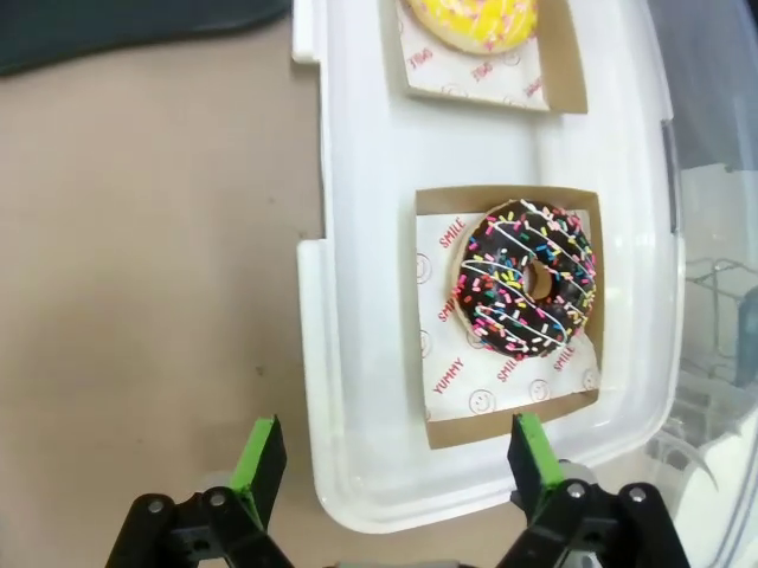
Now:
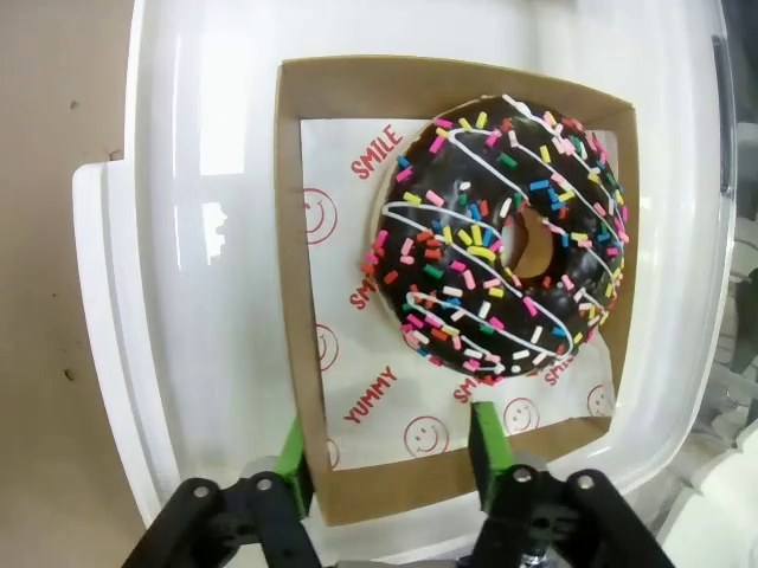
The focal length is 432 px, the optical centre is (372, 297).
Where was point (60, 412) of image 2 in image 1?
[261, 397]
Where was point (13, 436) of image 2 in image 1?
[209, 420]
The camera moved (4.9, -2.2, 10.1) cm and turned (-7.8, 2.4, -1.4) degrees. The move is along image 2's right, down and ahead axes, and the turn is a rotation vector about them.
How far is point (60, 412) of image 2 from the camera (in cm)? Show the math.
Match in image 1: (261, 397)
Lens distortion: too large to triangulate
Depth by eye ≈ 13.4 cm
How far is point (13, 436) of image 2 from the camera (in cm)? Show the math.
Match in image 1: (209, 420)
Lens distortion: too large to triangulate
Depth by eye ≈ 13.1 cm
